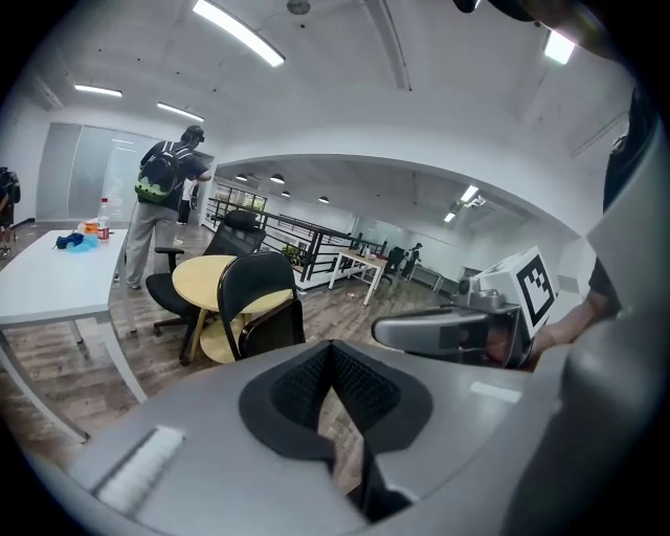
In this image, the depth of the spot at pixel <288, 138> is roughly eight feet.
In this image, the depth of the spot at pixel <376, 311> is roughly eight feet.
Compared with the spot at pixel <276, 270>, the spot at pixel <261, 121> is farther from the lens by seven feet.
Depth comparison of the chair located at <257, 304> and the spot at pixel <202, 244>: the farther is the spot at pixel <202, 244>.
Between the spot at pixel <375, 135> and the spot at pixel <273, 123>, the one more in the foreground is the spot at pixel <375, 135>.
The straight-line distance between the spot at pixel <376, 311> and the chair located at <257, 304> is eight feet.
